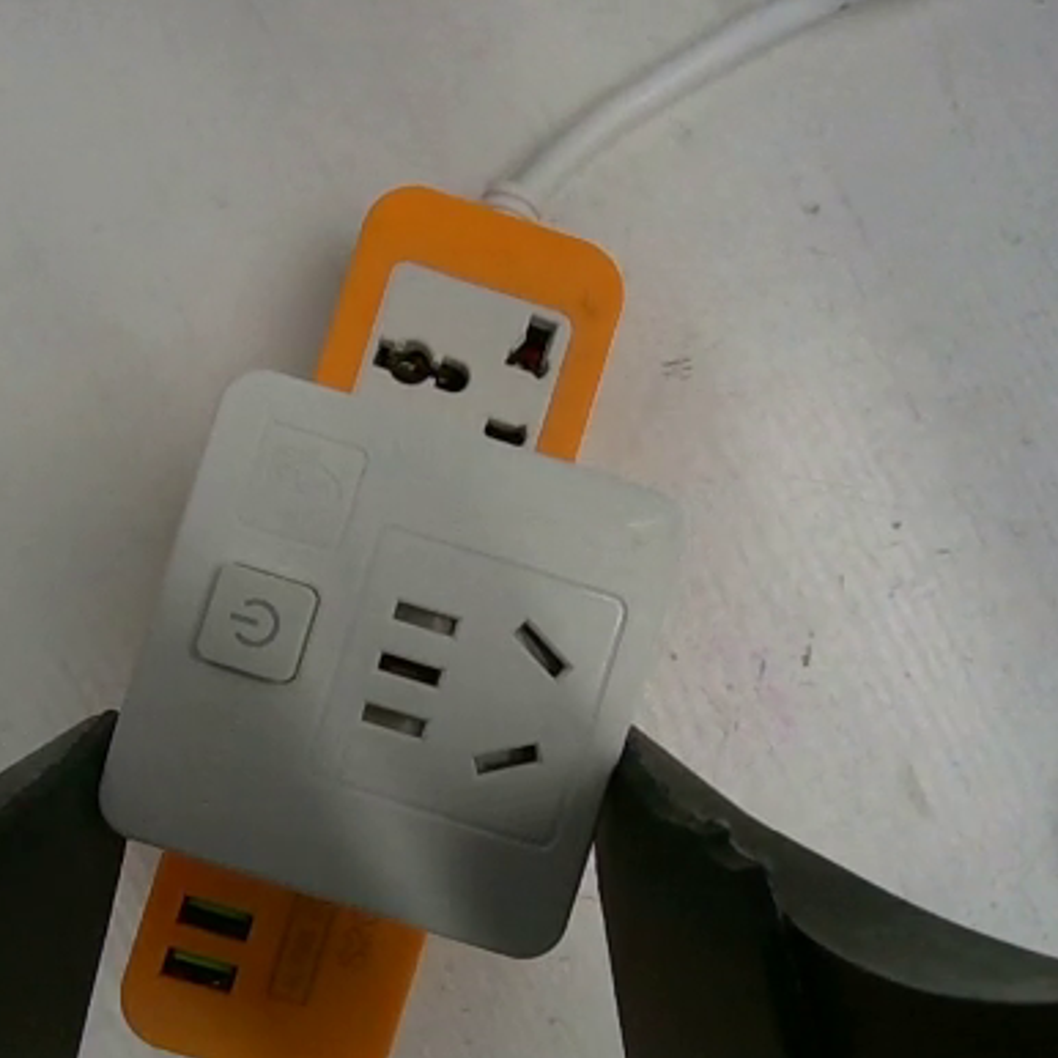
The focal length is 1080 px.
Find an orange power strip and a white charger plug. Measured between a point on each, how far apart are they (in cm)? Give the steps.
Orange power strip: pixel (256, 979), depth ≈ 17.9 cm
White charger plug: pixel (396, 664), depth ≈ 13.0 cm
Offset in the image plane ≈ 5.9 cm
Depth offset = 17.9 - 13.0 = 4.9 cm
Distance = √(offset in the image plane² + depth offset²) = √(5.9² + 4.9²) = 7.7 cm
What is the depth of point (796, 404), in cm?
22.6
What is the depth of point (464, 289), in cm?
18.5
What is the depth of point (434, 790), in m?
0.127
